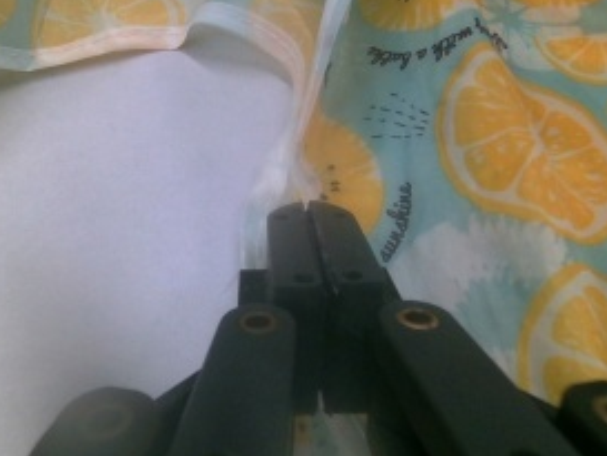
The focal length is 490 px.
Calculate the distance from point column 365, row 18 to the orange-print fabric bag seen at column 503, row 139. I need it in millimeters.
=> 62
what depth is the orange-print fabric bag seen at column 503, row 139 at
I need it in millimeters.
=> 110
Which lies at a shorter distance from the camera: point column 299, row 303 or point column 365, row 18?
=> point column 299, row 303
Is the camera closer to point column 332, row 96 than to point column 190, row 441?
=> No.
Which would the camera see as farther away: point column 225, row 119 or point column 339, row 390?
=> point column 225, row 119
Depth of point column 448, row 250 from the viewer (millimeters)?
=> 103
